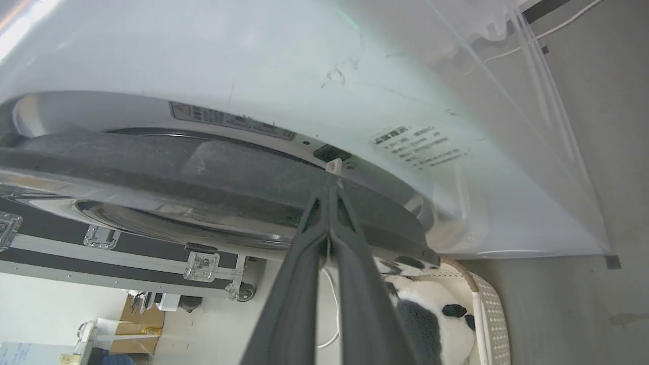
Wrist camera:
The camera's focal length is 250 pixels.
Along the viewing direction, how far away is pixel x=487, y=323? Around 334 mm.
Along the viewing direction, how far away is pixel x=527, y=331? Around 411 mm.
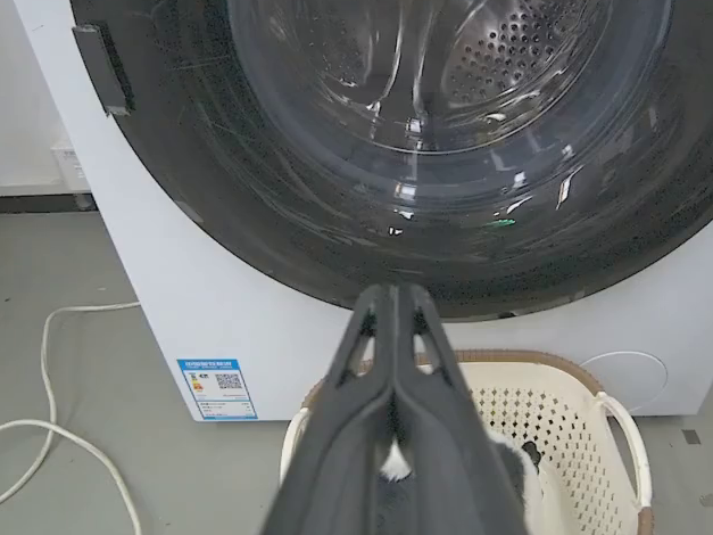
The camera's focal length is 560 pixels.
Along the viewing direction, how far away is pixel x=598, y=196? Around 406 mm.
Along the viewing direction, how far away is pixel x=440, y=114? Around 459 mm.
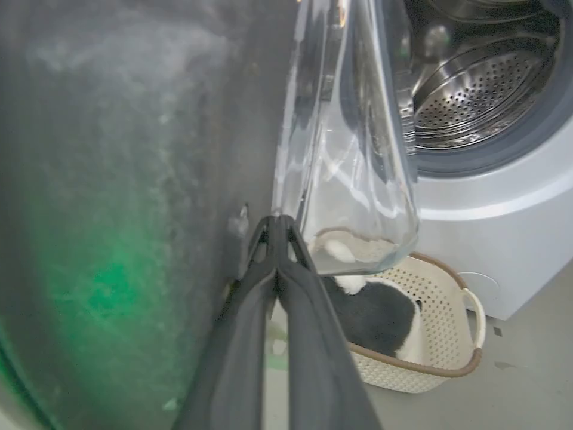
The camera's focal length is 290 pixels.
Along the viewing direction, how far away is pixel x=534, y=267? Around 524 mm.
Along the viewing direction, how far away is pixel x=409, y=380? Around 455 mm.
